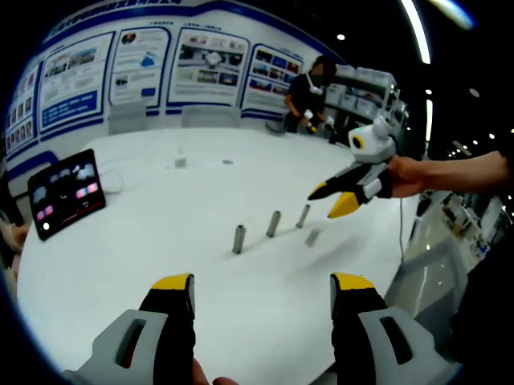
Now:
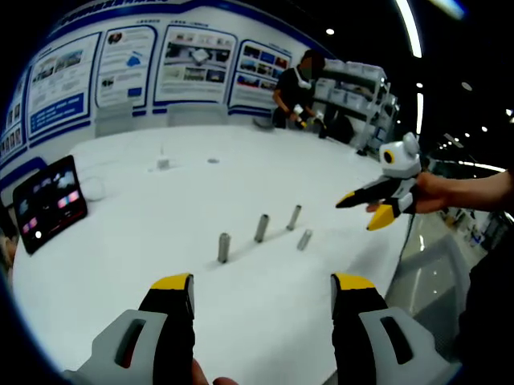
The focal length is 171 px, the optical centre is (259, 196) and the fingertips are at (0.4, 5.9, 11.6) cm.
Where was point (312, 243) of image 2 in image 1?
[319, 241]
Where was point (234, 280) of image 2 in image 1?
[245, 273]
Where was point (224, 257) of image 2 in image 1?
[239, 248]
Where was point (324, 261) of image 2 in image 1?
[332, 258]
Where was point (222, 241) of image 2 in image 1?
[238, 232]
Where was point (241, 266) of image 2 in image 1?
[252, 259]
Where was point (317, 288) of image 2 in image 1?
[324, 285]
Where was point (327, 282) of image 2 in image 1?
[328, 281]
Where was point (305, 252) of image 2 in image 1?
[313, 249]
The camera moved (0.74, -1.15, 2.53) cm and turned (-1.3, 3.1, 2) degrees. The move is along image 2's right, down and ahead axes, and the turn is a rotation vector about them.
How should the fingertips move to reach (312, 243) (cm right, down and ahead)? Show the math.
Match in image 1: (319, 241)
Lens distortion: small
Without the rotation = (319, 241) rotated by (1.3, -3.1, -2) degrees = (310, 234)
Parallax in y = 234 - 243 = -9 px, too small to triangulate
Depth ≈ 31.9 cm
Right of the camera ≈ 10.4 cm
Down from the camera ≈ 9.4 cm
Offset = (right, down, depth) - fingertips = (10.4, 9.4, 31.9) - (0.4, 5.9, 11.6) = (10.0, 3.5, 20.3) cm
Between the fingers? no
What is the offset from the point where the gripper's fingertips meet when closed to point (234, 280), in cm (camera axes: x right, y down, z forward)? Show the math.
Match in image 1: (245, 273)
Lens distortion: too large to triangulate
Depth ≈ 22.4 cm
Right of the camera ≈ -3.6 cm
Down from the camera ≈ 12.1 cm
Offset = (right, down, depth) - fingertips = (-3.6, 12.1, 22.4) - (0.4, 5.9, 11.6) = (-4.0, 6.2, 10.8) cm
Between the fingers? no
